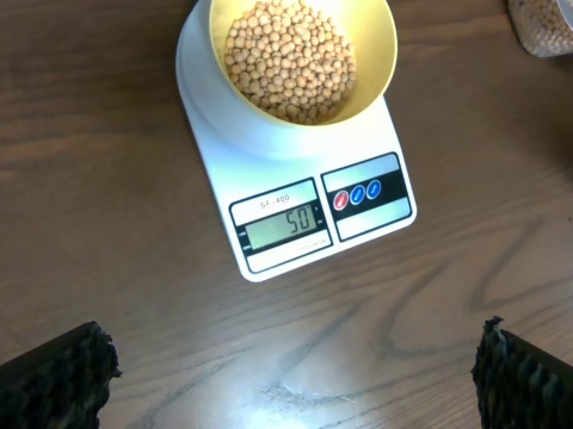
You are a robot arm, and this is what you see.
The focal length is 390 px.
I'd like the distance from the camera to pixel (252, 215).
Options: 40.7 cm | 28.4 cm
28.4 cm

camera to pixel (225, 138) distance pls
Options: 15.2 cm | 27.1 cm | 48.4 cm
27.1 cm

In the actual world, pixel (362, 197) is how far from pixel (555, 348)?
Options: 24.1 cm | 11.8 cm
24.1 cm

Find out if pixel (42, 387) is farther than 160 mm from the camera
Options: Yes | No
No

